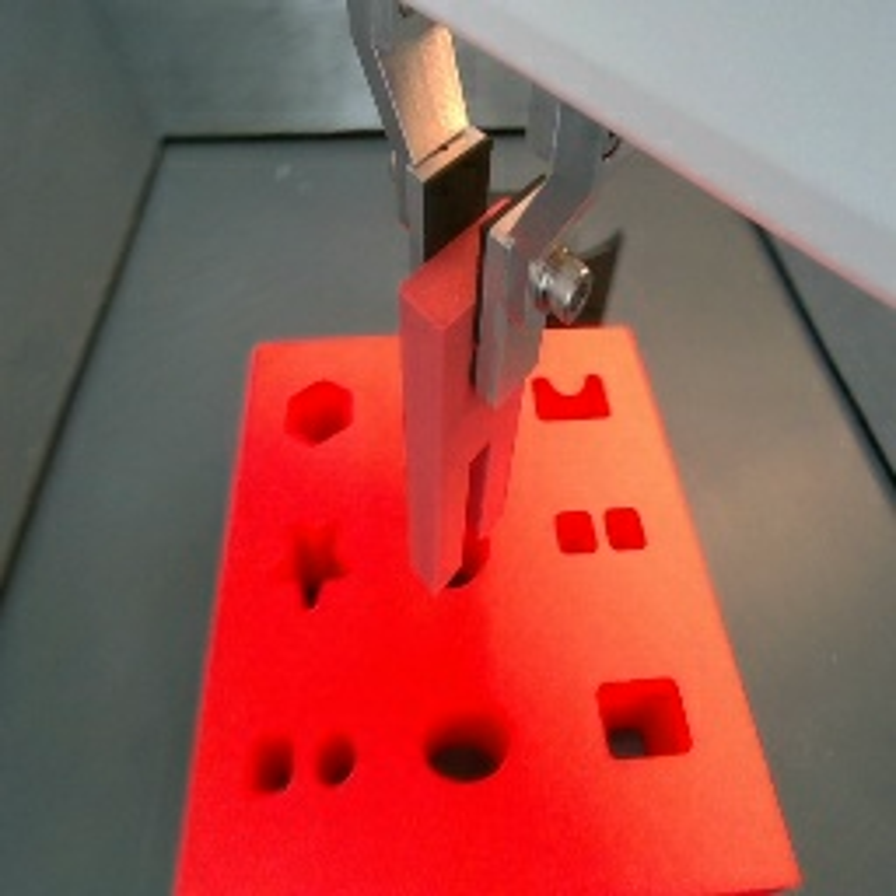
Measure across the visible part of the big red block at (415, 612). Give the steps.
Actual size ≈ 22.5 cm
Edge pixels: (218, 612), (715, 612)
Size in pixels = 715 - 218 = 497 px
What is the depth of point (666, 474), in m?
0.285
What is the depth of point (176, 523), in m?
0.324
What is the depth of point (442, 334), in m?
0.120
